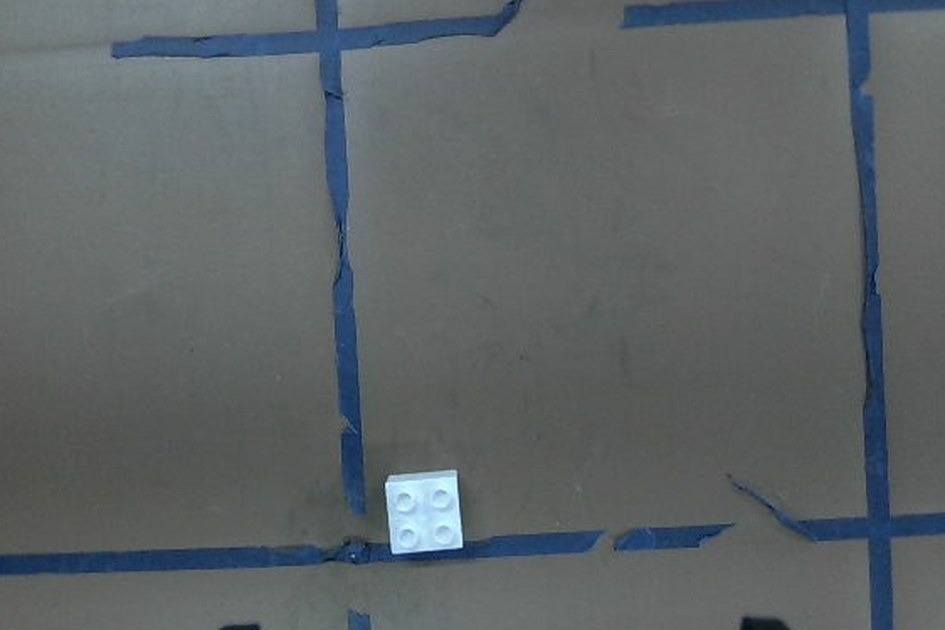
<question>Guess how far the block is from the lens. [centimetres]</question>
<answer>approximately 34.3 cm</answer>
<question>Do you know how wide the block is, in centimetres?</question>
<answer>approximately 3.1 cm</answer>
